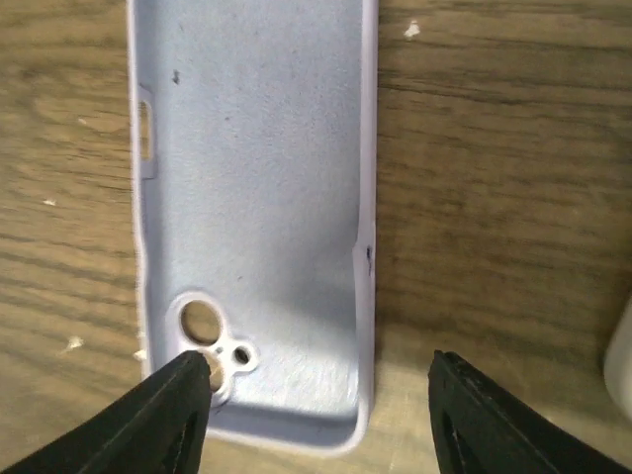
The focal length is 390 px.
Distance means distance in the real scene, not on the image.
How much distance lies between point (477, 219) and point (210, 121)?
0.088 m

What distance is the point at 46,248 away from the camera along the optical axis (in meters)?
0.154

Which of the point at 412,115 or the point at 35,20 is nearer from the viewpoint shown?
the point at 412,115

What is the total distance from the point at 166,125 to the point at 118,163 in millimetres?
27

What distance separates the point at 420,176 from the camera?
0.360 ft

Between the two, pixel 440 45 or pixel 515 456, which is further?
pixel 440 45

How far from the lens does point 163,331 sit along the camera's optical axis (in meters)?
0.139

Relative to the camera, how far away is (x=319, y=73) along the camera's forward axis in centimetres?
11.3

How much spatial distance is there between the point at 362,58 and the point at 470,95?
0.031m

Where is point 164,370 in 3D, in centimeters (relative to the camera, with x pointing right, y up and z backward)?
(-3.2, -2.8, -8.1)

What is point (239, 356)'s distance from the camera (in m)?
0.134

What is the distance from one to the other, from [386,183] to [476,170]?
0.081ft

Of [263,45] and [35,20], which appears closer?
[263,45]

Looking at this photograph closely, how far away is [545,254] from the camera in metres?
0.102

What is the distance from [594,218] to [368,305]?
6.4cm

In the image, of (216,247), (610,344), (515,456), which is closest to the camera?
(515,456)

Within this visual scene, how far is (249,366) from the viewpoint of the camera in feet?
0.425

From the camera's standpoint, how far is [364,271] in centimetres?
11.7

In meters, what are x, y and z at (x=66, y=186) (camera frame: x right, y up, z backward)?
(-0.097, 0.020, -0.148)

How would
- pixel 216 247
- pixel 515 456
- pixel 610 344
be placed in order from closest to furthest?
pixel 515 456
pixel 610 344
pixel 216 247

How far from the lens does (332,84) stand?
11.2 cm

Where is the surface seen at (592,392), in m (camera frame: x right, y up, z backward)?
(0.073, -0.041, -0.102)

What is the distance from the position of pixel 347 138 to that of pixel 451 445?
0.276ft
